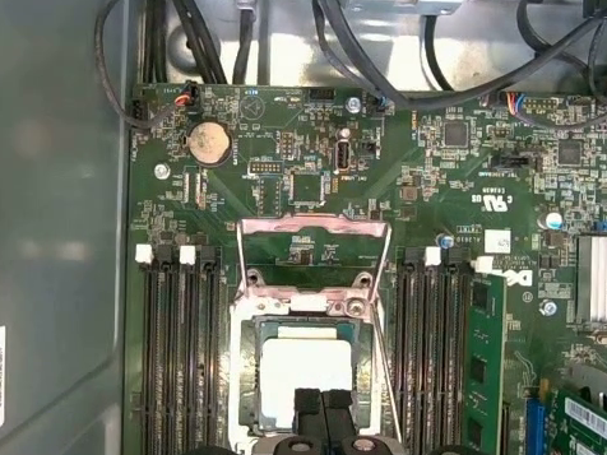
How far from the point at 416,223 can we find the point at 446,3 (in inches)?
4.38

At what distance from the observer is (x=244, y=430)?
9.90 inches

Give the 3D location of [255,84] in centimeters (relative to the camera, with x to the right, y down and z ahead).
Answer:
(-2.5, -7.6, 26.6)

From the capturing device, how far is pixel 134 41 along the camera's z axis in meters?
0.254

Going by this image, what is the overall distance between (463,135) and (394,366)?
12.0 cm

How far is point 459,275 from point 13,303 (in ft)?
0.633

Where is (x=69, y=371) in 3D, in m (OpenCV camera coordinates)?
(-0.091, 0.056, 0.195)

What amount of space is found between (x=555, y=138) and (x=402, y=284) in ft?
0.352

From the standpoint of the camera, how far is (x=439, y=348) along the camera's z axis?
0.826 ft

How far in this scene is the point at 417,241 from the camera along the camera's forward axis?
254mm

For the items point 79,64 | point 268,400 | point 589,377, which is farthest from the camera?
point 268,400

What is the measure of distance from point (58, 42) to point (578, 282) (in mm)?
255

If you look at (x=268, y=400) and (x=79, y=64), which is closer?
(x=79, y=64)

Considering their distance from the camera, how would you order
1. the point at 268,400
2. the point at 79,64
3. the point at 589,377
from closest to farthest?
the point at 79,64 < the point at 589,377 < the point at 268,400

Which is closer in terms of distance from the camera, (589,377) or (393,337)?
(589,377)

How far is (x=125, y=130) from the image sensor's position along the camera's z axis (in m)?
0.245

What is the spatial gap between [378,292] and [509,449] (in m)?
0.104

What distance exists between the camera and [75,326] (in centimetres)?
20.0

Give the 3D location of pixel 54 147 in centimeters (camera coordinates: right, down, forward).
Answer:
(-8.8, -2.8, 17.5)

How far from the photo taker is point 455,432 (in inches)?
10.02

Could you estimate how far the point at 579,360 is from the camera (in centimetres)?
25.6

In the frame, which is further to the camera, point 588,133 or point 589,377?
point 588,133

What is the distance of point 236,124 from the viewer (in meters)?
0.252
